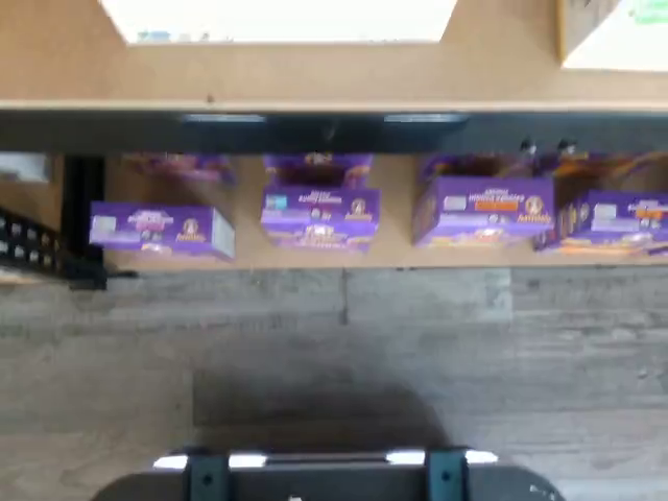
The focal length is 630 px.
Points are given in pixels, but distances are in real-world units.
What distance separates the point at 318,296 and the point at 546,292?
1.197 ft

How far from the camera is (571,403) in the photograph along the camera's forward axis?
0.992 meters

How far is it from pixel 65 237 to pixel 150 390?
0.286 metres

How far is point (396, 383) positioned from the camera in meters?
0.990

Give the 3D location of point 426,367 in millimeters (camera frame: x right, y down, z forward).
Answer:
(132, 167, 994)

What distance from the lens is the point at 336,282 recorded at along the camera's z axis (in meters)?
1.008

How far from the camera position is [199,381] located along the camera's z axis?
985mm

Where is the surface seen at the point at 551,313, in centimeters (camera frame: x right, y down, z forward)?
(33.3, 8.3, 100.8)

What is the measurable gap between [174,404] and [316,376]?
0.734 ft

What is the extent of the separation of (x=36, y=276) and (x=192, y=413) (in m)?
0.326

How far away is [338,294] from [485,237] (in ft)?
0.917

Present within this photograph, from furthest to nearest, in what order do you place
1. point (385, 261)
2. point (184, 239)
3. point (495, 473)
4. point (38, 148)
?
1. point (385, 261)
2. point (184, 239)
3. point (495, 473)
4. point (38, 148)

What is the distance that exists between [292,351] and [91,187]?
38.4 cm

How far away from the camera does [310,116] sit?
0.979 feet

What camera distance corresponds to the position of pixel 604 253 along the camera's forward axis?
0.926 metres

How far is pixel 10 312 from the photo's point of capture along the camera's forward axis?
990 mm

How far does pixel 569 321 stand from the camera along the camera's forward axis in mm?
1007

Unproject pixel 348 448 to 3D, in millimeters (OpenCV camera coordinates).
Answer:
(8, 289, 977)

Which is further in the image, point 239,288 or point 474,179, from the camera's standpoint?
point 239,288

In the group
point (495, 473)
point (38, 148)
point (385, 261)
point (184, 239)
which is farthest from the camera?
point (385, 261)

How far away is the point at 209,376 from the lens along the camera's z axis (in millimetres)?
986

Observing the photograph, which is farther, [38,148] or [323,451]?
[323,451]
